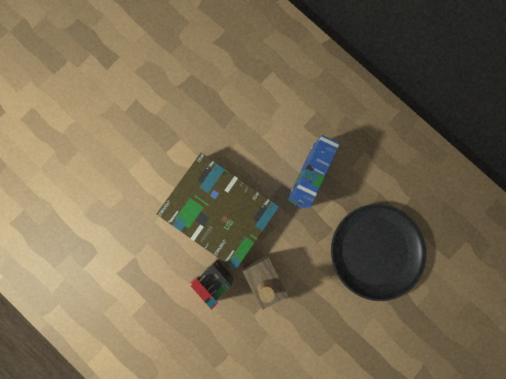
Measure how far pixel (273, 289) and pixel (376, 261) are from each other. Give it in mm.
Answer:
Approx. 264 mm
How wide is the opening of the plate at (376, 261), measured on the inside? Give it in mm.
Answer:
Approx. 197 mm
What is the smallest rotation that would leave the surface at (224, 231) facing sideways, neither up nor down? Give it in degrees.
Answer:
Approx. 90°
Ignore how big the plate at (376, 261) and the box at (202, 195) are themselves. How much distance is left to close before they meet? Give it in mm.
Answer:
Approx. 132 mm
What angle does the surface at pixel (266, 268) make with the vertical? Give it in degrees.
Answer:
Approx. 90°
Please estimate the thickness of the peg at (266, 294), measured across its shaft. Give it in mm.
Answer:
Approx. 27 mm
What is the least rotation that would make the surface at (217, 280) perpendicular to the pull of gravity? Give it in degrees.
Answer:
Approx. 0°
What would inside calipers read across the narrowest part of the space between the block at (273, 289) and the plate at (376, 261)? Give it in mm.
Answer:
Approx. 113 mm
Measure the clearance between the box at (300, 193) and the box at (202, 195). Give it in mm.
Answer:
Approx. 25 mm
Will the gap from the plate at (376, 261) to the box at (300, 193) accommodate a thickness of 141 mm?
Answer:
No
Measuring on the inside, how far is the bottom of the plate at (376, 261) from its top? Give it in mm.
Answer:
Approx. 20 mm
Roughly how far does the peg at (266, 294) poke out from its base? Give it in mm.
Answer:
Approx. 59 mm
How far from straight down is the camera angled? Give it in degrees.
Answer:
Approx. 5°
